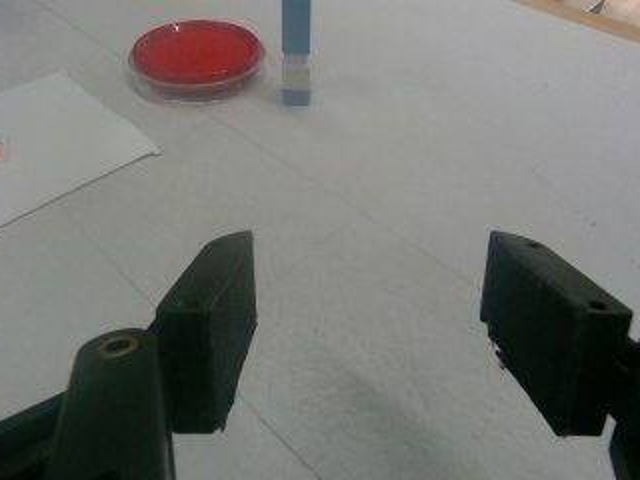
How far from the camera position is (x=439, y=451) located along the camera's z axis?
0.422 feet

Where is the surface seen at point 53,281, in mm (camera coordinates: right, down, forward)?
(-101, 16, 166)

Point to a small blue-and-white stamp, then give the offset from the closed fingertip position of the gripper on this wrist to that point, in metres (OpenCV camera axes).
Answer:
(295, 51), offset (-0.025, -0.109, 0.119)

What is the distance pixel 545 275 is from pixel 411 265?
98mm

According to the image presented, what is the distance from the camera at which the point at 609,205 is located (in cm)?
20.4

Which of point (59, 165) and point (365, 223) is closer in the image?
point (365, 223)

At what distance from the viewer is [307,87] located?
245mm

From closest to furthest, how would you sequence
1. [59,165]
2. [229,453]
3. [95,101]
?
[229,453]
[59,165]
[95,101]

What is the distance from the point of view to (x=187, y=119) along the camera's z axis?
23.9 cm

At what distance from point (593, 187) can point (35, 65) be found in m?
0.331

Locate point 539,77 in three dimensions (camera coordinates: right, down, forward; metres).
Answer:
(0.145, -0.108, 0.282)

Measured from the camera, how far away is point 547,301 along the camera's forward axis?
0.076 metres

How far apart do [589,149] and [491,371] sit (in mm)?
156

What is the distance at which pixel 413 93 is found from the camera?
264 mm

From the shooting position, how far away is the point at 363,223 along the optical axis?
19.0 centimetres

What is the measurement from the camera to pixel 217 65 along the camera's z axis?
254 mm

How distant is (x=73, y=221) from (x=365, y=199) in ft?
0.418

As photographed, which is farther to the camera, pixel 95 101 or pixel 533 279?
pixel 95 101
